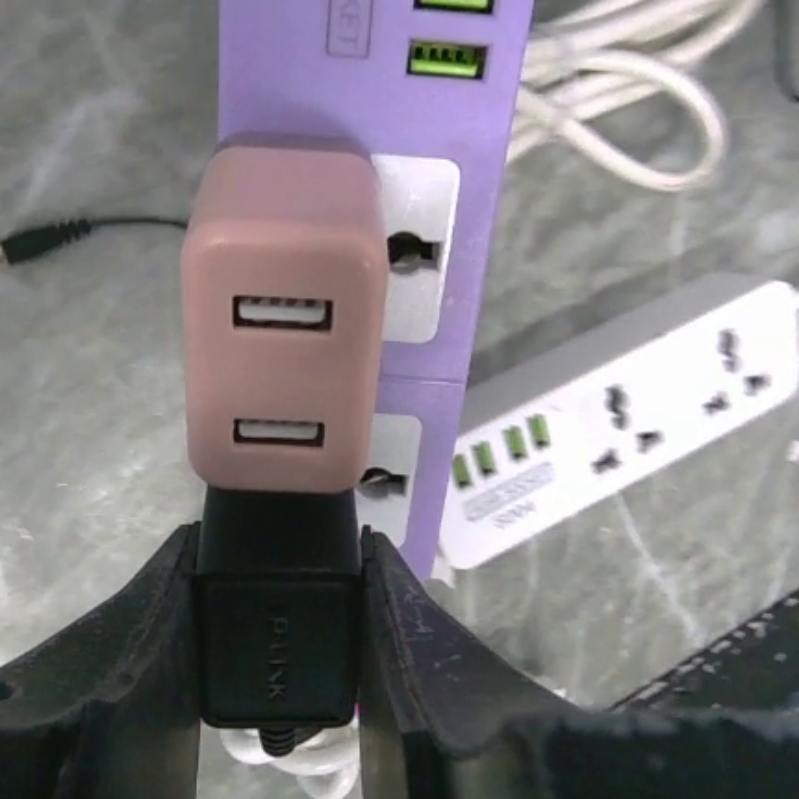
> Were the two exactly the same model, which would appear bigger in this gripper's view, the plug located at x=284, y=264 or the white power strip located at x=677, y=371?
the plug
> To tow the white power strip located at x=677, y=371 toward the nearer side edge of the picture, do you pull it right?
yes
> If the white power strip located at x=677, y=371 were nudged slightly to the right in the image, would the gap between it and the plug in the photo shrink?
no
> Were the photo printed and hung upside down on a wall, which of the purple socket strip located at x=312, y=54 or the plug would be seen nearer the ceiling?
the plug
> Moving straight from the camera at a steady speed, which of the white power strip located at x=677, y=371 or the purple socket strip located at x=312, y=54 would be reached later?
the white power strip
